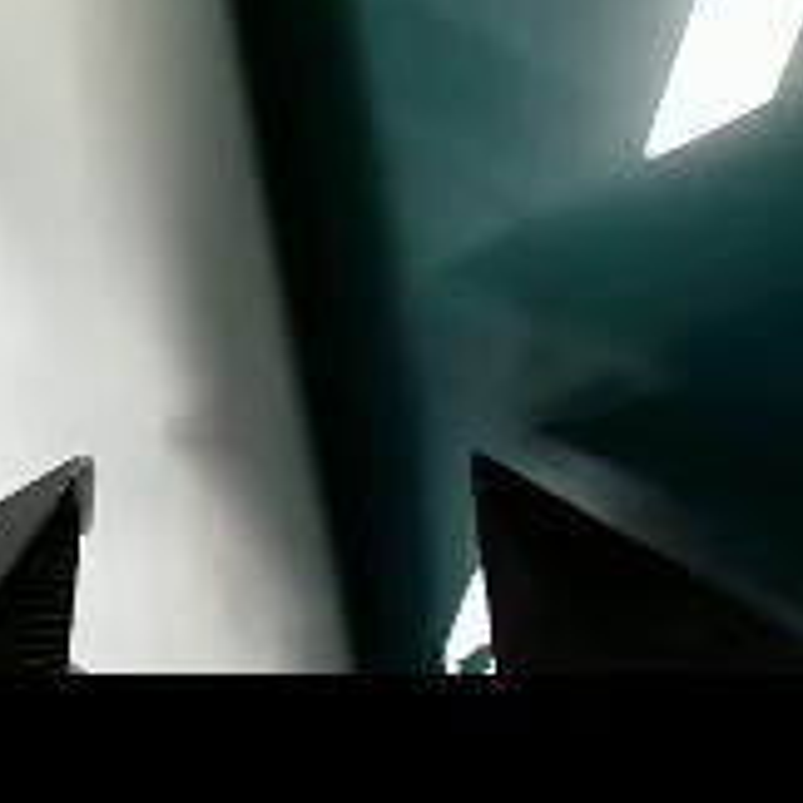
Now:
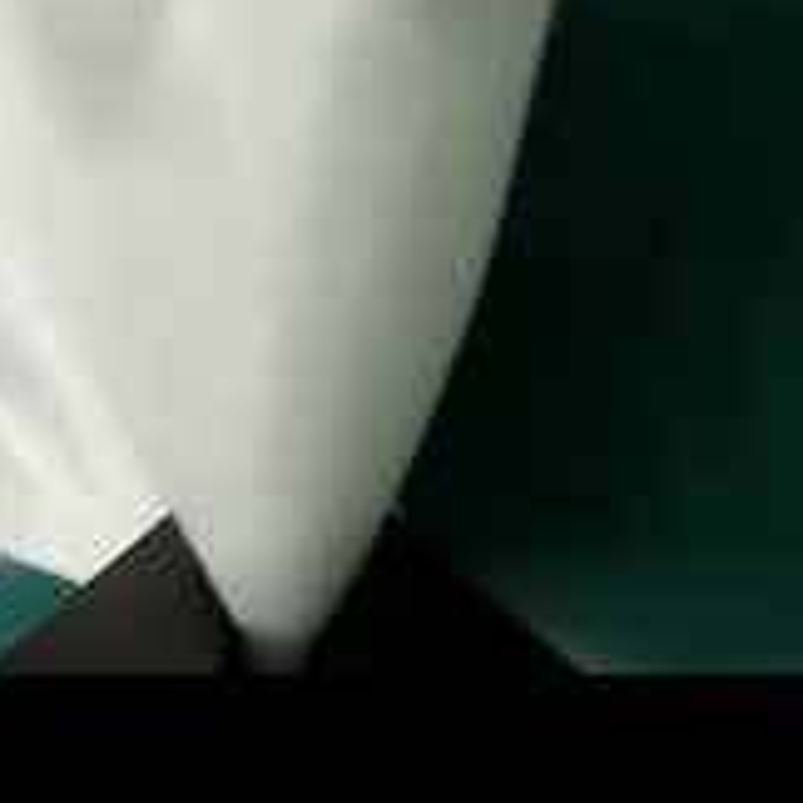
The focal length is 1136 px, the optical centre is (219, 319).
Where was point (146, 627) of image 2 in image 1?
on the gripper
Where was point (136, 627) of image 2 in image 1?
on the gripper
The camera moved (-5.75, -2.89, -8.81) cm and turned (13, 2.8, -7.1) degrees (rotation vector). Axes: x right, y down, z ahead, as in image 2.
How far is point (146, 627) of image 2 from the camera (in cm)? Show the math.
In image 1: it moves with the camera, so can't triangulate
Estimated depth ≈ 11.2 cm
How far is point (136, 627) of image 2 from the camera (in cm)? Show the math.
In image 1: it moves with the camera, so can't triangulate
Estimated depth ≈ 11.2 cm
